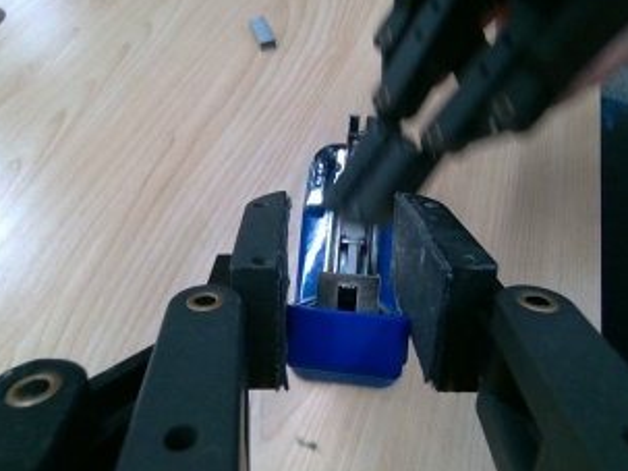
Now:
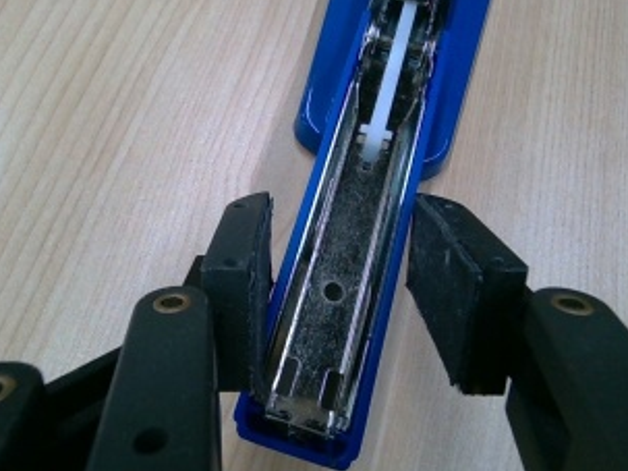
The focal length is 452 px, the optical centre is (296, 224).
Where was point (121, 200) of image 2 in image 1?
hidden
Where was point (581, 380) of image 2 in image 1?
on the gripper
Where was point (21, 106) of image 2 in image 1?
[114, 319]
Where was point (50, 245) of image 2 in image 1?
hidden
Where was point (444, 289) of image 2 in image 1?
on the gripper
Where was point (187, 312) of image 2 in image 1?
on the gripper
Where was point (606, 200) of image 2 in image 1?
hidden
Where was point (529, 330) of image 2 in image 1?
on the gripper
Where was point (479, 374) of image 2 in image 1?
on the gripper
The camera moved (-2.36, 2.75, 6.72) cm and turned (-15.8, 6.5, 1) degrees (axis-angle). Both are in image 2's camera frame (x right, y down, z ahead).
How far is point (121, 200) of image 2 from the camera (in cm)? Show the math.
In image 1: hidden, so can't triangulate
Estimated depth ≈ 14.0 cm
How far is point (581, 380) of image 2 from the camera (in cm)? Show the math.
In image 1: it moves with the camera, so can't triangulate
Estimated depth ≈ 5.5 cm
